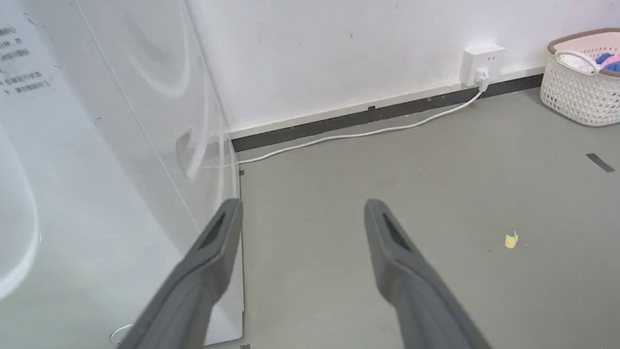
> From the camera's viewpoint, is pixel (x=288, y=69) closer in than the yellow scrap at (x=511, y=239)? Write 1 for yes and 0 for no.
0
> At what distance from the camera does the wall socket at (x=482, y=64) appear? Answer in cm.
82.6cm
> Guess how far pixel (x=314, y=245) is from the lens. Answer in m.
0.612m
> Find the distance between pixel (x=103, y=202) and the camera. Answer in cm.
24.6cm
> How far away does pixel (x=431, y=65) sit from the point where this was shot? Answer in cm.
82.2cm
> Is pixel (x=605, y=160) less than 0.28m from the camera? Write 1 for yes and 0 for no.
0
